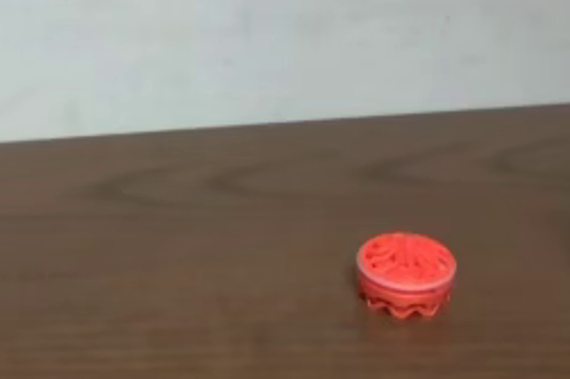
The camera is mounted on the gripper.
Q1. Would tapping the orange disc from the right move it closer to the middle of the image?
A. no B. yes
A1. B. yes

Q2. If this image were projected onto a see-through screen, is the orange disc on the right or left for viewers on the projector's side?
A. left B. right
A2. B. right

